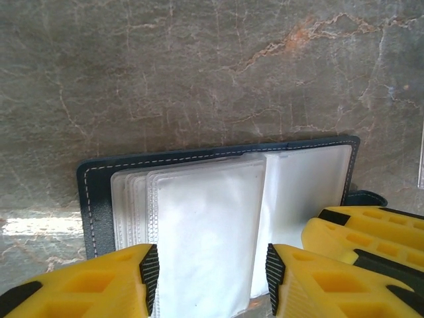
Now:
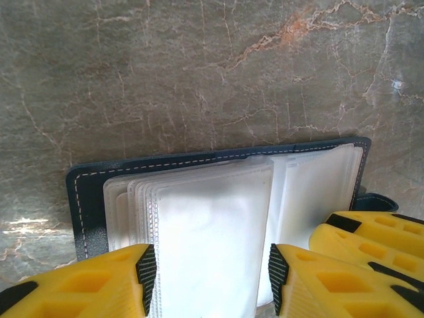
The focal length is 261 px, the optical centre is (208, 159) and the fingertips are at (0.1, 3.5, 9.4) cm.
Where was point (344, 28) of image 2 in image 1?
[341, 38]
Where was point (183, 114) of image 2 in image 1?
[197, 112]
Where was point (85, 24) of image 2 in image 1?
[117, 30]
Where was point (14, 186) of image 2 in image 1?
[47, 172]
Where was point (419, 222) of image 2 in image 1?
[404, 214]
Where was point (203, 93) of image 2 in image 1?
[215, 93]
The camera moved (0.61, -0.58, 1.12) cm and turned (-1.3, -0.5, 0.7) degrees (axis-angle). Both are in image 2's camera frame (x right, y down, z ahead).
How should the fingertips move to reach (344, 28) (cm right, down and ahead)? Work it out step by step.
Same point in image 1: (341, 38)
Lens distortion: small
Corrected for the turn = (341, 38) rotated by (1.3, 0.5, -0.7) degrees = (344, 28)
Shift in x = 344 - 344 = 0 px, too small to triangulate
Depth ≈ 12.3 cm
Right of the camera = (x - centre x) × depth / focal length = (344 - 208) × 12.3 / 261 = 6.4 cm
Down from the camera = (y - centre y) × depth / focal length = (28 - 159) × 12.3 / 261 = -6.2 cm
From the fingertips = (right, down, depth) - fingertips = (6.4, -6.2, 12.3) - (0.1, 3.5, 9.4) = (6.3, -9.7, 2.9) cm
Would the fingertips close on that exact spot? no
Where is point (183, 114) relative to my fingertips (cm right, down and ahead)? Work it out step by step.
Same point in image 1: (197, 112)
Lens distortion: small
Corrected for the turn = (197, 112) rotated by (1.3, 0.5, -0.7) degrees = (199, 106)
Shift in x = 199 - 183 = 16 px
Pixels from centre = 199 - 208 = -9 px
Depth = (focal length × move right - pixels from centre × move ahead) / shift = (261 × 0.61 - (-9) × 1.12) / 16 = (159.21 - (-10.08)) / 16 = 169.29 / 16 = 10.6 cm
Right of the camera = (x - centre x) × depth / focal length = (183 - 208) × 10.6 / 261 = -1.0 cm
Down from the camera = (y - centre y) × depth / focal length = (114 - 159) × 10.6 / 261 = -1.8 cm
From the fingertips = (right, down, depth) - fingertips = (-1.0, -1.8, 10.6) - (0.1, 3.5, 9.4) = (-1.1, -5.3, 1.2) cm
Would the fingertips close on that exact spot? no
